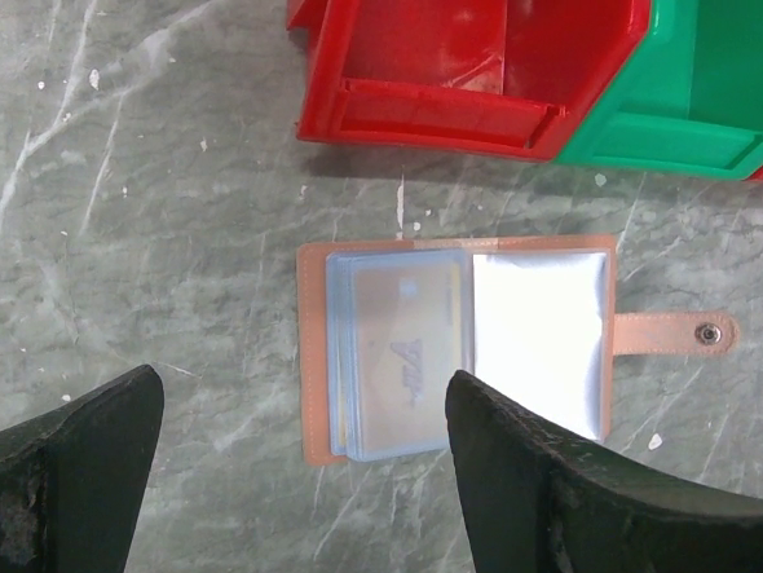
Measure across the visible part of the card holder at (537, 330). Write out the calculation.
Actual span ≈ 19.8 cm
Edges: (300, 354), (737, 339)
Span in the image = sqrt((737 - 300)^2 + (354 - 339)^2) = 437 px
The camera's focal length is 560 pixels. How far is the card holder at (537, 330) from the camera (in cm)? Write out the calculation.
Depth = focal length * actual span / span in the image = 560 * 19.8 / 437 = 25.4 cm
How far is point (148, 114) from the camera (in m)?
0.230
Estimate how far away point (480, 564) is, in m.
0.119
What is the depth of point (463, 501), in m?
0.132
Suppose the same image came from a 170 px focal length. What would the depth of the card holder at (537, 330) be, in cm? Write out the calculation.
Depth = focal length * actual span / span in the image = 170 * 19.8 / 437 = 7.7 cm
